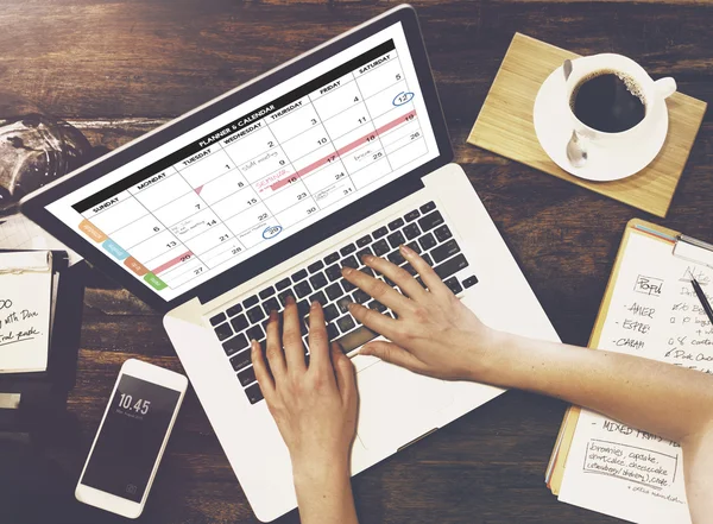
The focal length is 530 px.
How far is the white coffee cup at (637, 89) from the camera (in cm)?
74.9
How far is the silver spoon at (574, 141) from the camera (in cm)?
80.9
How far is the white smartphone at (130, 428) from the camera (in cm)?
83.6
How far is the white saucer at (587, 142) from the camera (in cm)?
82.0
